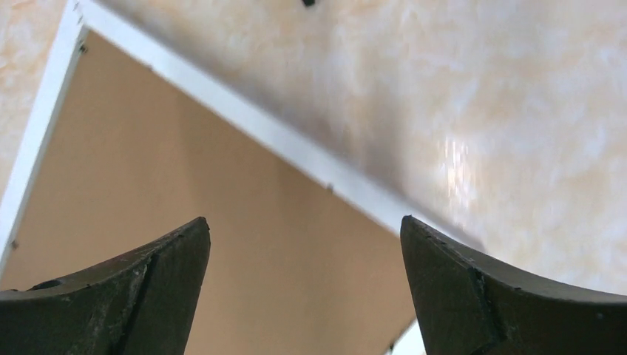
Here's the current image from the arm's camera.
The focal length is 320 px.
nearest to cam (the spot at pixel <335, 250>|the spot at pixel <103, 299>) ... spot at pixel <103, 299>
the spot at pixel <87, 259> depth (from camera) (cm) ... 27
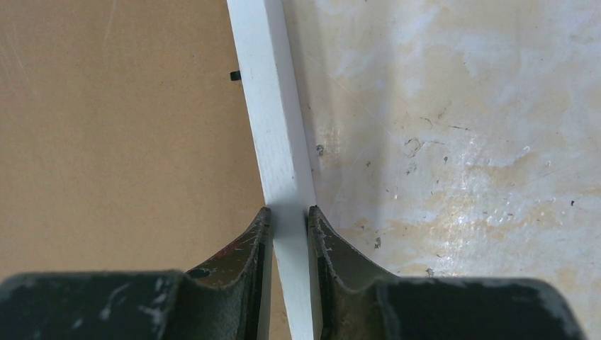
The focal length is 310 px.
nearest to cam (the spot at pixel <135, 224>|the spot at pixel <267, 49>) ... spot at pixel <267, 49>
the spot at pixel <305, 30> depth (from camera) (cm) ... 15
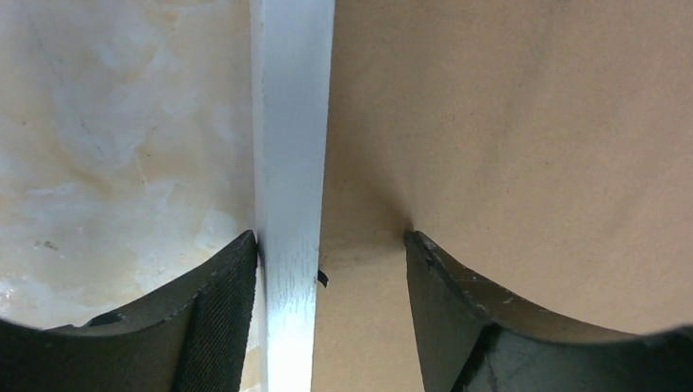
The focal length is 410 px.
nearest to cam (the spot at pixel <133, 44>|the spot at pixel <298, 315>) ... spot at pixel <133, 44>
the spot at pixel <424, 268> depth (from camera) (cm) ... 12
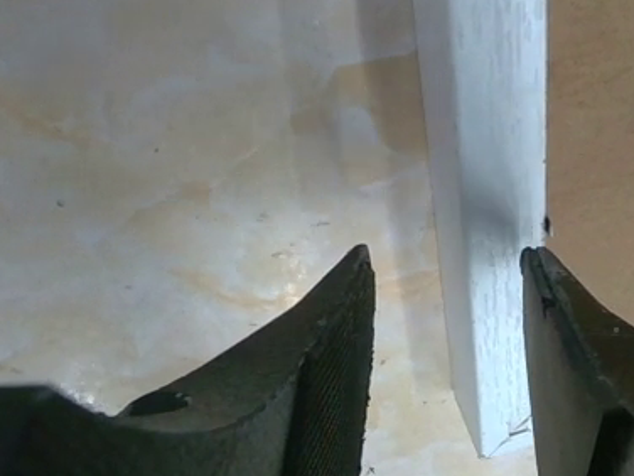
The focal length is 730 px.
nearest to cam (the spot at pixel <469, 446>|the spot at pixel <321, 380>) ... spot at pixel <321, 380>
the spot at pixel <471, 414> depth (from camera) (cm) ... 19
